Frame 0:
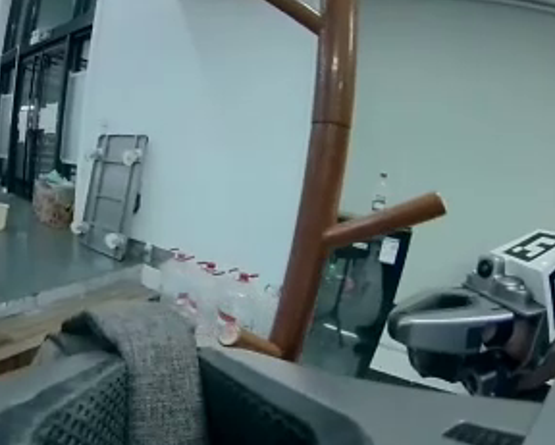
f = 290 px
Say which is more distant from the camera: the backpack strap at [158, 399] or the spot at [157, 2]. The spot at [157, 2].
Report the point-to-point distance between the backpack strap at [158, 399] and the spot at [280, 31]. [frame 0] 2.27 meters.
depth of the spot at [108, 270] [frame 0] 2.00 meters.
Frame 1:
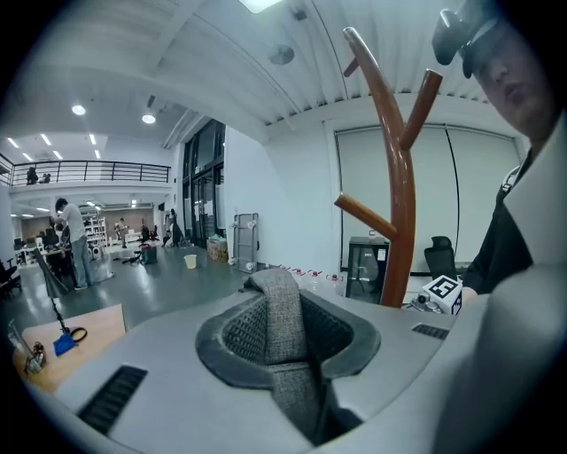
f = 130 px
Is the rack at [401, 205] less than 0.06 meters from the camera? No.
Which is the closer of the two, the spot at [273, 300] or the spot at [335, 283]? The spot at [273, 300].
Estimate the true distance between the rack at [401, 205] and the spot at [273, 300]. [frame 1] 0.17 meters.
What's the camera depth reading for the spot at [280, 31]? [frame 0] 1.88 meters.
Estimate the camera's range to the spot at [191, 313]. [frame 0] 2.03 meters.
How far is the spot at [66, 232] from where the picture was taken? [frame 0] 2.46 meters.
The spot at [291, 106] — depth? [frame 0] 1.93 meters.
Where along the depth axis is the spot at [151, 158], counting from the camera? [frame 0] 2.23 meters.
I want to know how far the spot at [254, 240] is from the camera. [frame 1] 2.40 meters.
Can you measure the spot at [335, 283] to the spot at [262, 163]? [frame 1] 2.28 meters.
